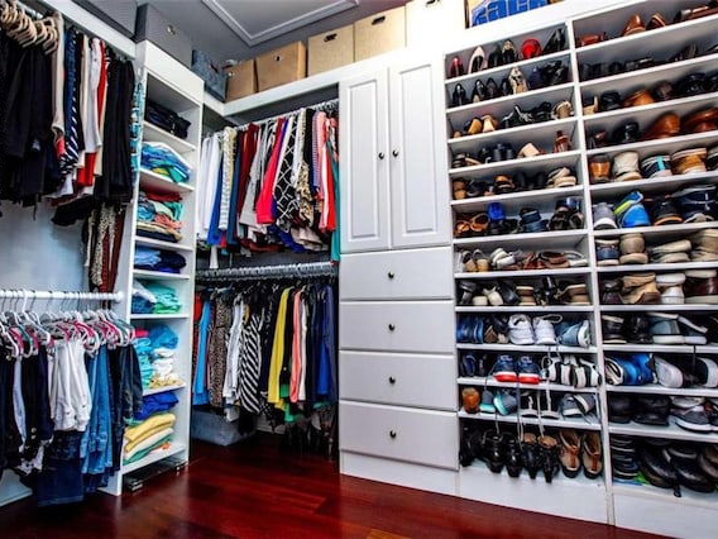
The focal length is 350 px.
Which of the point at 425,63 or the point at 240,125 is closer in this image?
the point at 425,63

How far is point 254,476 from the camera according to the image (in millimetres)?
1755

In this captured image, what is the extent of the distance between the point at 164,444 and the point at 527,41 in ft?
9.10

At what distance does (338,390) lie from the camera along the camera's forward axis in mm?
1833

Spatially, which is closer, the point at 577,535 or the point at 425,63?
the point at 577,535

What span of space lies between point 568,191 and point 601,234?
0.76ft

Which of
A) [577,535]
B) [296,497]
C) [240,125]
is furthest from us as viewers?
[240,125]

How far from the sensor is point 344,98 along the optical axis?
76.9 inches

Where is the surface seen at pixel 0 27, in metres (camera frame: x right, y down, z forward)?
(-1.31, -0.88, 1.28)

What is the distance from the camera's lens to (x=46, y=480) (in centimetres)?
139

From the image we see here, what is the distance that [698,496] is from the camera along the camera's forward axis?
1.25 metres

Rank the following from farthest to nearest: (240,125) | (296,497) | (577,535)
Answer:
(240,125)
(296,497)
(577,535)

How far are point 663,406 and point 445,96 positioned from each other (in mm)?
1634

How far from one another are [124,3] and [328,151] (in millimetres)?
1198

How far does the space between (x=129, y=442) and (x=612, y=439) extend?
84.8 inches

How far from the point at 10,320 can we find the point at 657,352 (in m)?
2.59

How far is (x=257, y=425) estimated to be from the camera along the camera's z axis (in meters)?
2.41

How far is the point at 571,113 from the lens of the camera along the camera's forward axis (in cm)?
157

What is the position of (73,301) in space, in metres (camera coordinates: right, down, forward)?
(-1.45, 0.16, 1.77)

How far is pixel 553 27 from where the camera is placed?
1606mm

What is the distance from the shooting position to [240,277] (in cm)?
220

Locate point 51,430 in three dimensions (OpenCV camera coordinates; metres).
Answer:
(-1.13, 0.59, 1.29)

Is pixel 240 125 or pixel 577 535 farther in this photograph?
pixel 240 125
